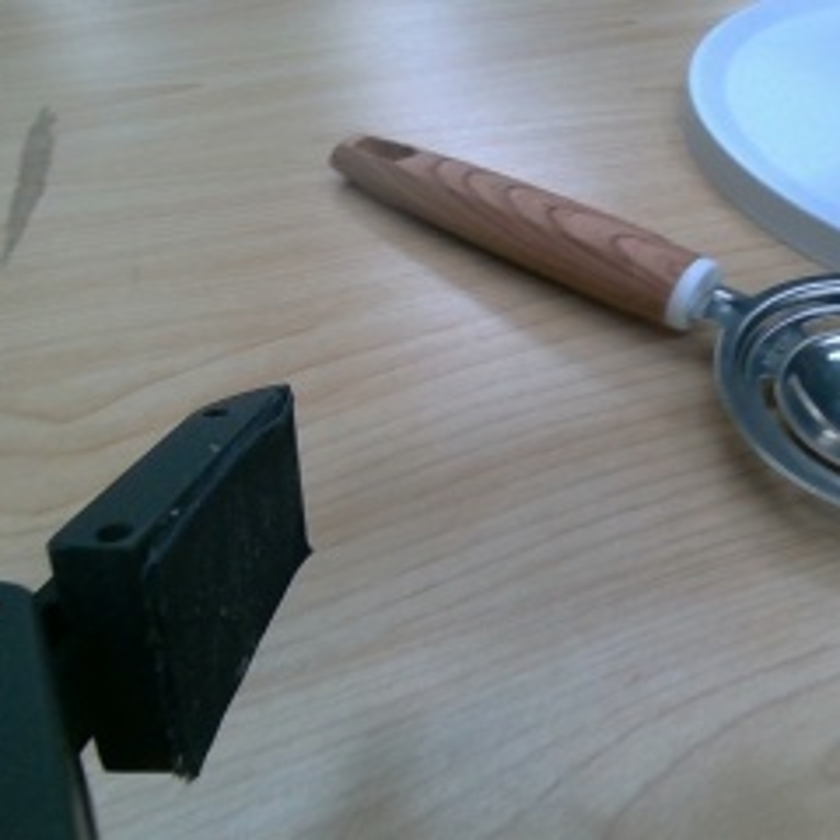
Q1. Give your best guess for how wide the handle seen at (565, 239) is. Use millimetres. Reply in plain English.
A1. For the handle seen at (565, 239), the width is 19 mm.

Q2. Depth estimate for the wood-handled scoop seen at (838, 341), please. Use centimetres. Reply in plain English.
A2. In camera coordinates, the wood-handled scoop seen at (838, 341) has a depth of 17.0 cm.

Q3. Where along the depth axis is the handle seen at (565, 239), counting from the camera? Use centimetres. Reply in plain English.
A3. The estimated depth of the handle seen at (565, 239) from the camera is 18.5 cm.

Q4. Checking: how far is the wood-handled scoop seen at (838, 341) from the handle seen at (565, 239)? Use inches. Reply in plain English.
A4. The segment joining the wood-handled scoop seen at (838, 341) and the handle seen at (565, 239) has a length of 2.7 in.

